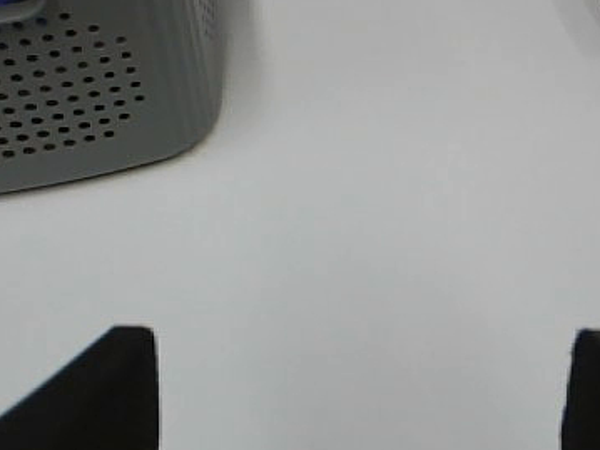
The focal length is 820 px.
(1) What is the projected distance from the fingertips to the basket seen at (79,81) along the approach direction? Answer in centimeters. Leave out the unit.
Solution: 29.3
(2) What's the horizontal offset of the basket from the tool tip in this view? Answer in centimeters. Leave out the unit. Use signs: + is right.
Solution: -13.5
